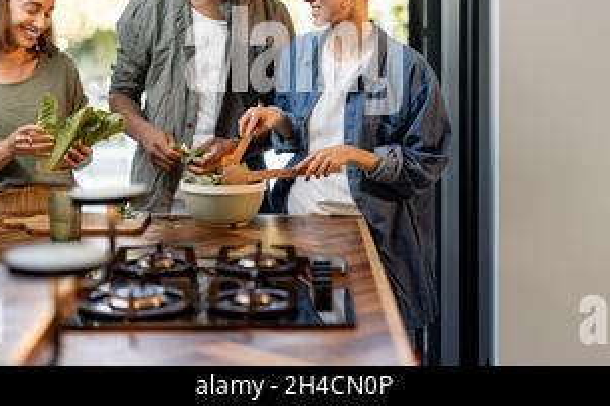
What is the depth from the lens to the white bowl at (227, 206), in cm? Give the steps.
Edge pixels: (179, 195), (265, 195)
Real size across the line of sight ≈ 18.5 cm
Size in pixels = 265 − 179 = 86 px
Focal length ≈ 1160 px
Distance = focal length × real size ÷ size in pixels = 1160 × 18.5 ÷ 86 = 249.5 cm
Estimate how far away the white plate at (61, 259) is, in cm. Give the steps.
Edge pixels: (2, 261), (107, 258)
Real size across the line of sight ≈ 12.8 cm
Size in pixels = √((107 − 2)² + (261 − 258)²) = 105 px
Distance = focal length × real size ÷ size in pixels = 1160 × 12.8 ÷ 105 = 141.4 cm
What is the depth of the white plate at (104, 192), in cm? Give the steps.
Edge pixels: (70, 195), (147, 192)
Real size across the line of sight ≈ 13.1 cm
Size in pixels = √((147 − 70)² + (195 − 192)²) = 77 px
Distance = focal length × real size ÷ size in pixels = 1160 × 13.1 ÷ 77 = 197.4 cm
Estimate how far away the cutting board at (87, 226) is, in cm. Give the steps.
Edge pixels: (3, 223), (150, 222)
Real size across the line of sight ≈ 32.4 cm
Size in pixels = √((150 − 3)² + (223 − 222)²) = 147 px
Distance = focal length × real size ÷ size in pixels = 1160 × 32.4 ÷ 147 = 255.7 cm
